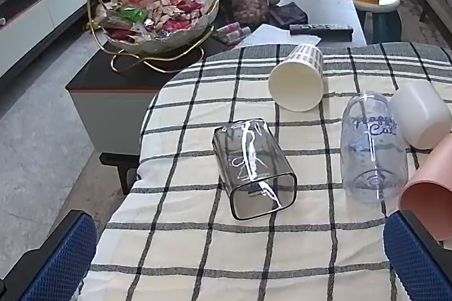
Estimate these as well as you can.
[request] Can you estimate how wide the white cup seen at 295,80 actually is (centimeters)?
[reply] 7.2 cm
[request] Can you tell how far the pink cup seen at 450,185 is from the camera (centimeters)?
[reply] 26.4 cm
